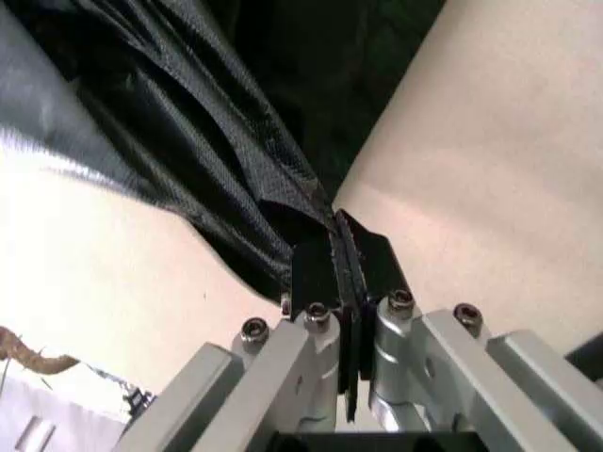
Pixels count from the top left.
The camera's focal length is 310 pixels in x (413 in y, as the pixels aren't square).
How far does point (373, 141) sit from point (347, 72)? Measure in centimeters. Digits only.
6.6
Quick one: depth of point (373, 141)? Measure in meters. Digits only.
0.280
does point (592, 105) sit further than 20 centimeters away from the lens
Yes.
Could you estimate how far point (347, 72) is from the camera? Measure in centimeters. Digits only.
23.0
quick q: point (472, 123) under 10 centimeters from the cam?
No.
